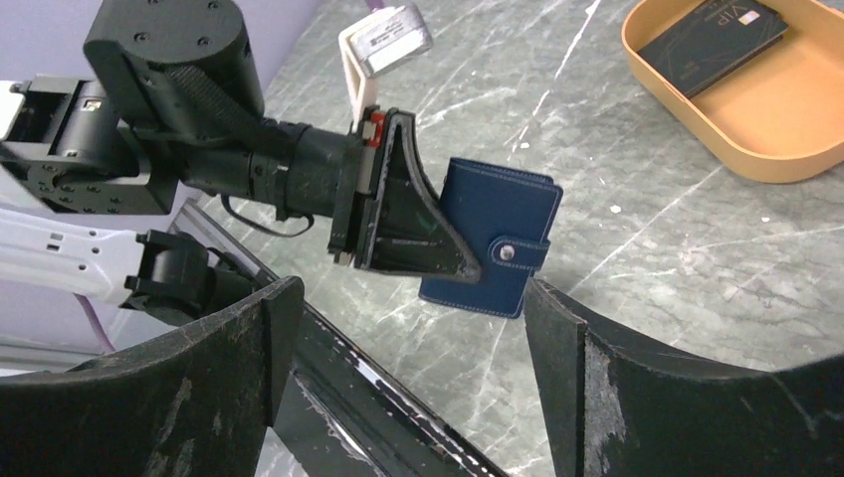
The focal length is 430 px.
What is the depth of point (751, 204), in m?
0.302
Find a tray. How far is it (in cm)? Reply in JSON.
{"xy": [765, 118], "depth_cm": 31.3}
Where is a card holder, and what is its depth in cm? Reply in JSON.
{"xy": [500, 201], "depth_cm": 28.5}
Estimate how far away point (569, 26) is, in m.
0.444
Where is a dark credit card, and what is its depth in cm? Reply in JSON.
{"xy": [731, 29], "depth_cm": 32.8}
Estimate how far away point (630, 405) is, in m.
0.071
